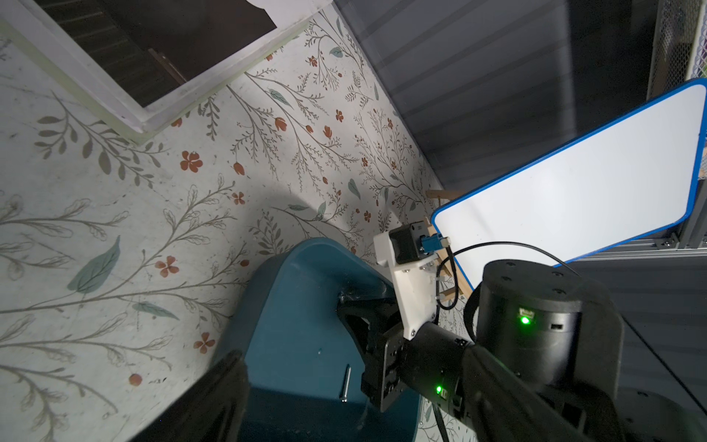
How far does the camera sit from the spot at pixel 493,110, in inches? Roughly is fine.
19
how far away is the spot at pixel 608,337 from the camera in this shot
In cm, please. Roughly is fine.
15
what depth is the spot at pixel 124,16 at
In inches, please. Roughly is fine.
6
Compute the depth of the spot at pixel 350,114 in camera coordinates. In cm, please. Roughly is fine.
37
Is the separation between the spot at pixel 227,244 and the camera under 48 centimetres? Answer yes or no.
yes
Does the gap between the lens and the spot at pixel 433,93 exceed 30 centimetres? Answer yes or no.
yes
